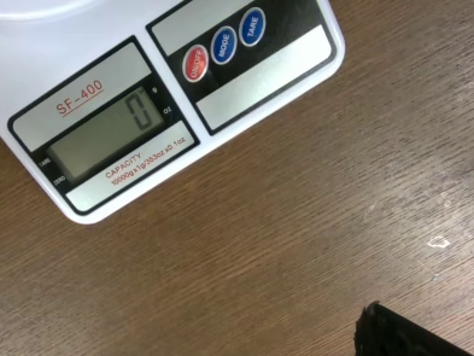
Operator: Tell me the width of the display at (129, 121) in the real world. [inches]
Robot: 0.7 in
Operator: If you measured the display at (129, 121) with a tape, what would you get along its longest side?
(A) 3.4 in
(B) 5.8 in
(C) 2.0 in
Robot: C
